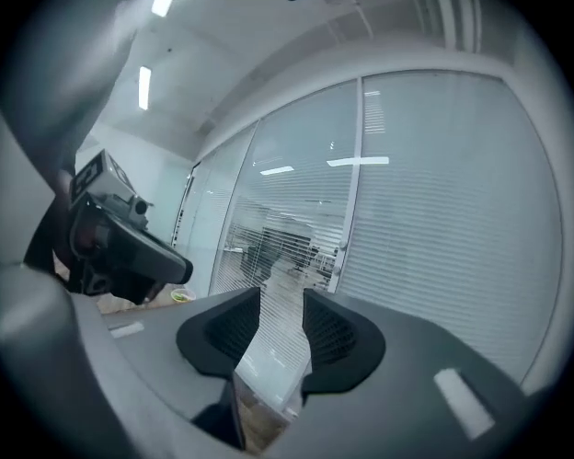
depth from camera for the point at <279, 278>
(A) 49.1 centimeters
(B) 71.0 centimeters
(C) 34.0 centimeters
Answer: B
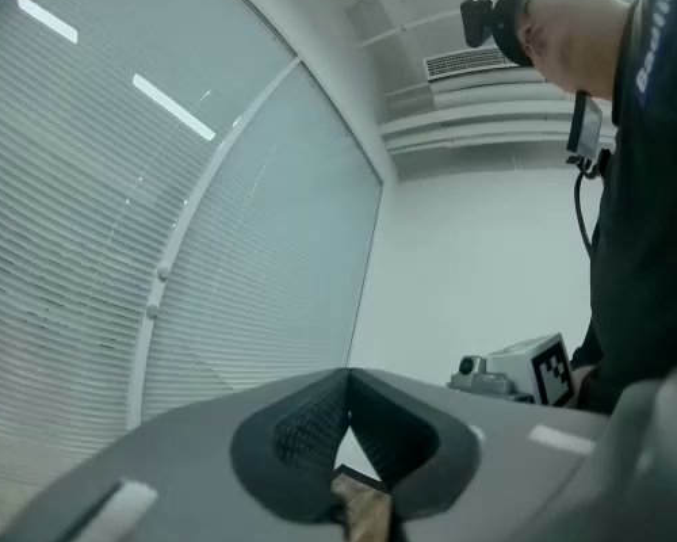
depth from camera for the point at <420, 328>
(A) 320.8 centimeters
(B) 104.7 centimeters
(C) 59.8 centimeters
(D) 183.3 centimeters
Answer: B
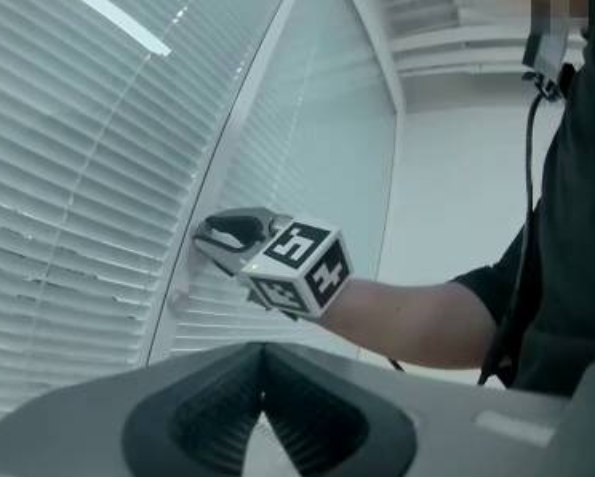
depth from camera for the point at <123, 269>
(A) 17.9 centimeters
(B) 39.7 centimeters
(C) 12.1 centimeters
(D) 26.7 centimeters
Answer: D
